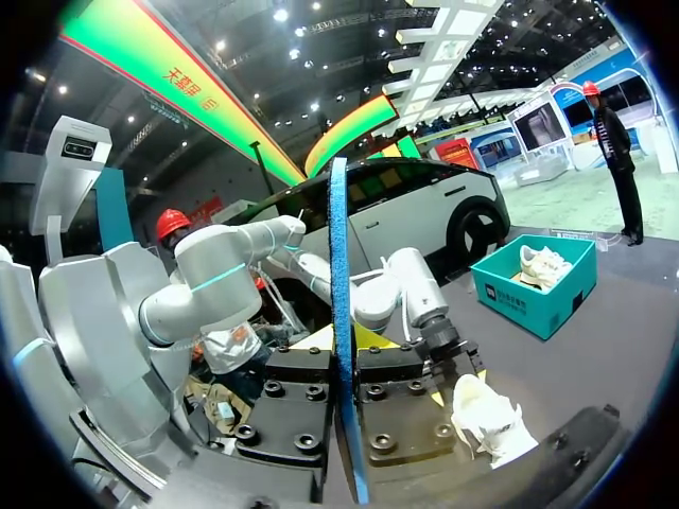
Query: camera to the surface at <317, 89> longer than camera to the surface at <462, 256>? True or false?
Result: True
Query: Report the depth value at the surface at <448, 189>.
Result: The surface at <448, 189> lies at roughly 8.5 feet from the camera.
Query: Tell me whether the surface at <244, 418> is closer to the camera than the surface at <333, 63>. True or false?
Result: True
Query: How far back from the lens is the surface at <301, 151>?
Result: Looking through the camera, the surface at <301, 151> is about 22.4 feet away.
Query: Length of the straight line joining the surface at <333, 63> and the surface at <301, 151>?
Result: The distance from the surface at <333, 63> to the surface at <301, 151> is 10.2 feet.
